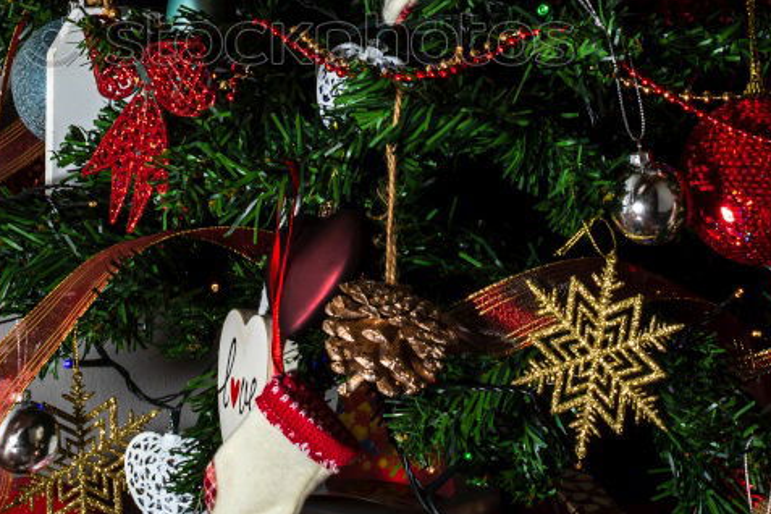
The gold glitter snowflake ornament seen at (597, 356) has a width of 86mm.
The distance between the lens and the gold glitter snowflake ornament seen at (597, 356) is 1113mm.
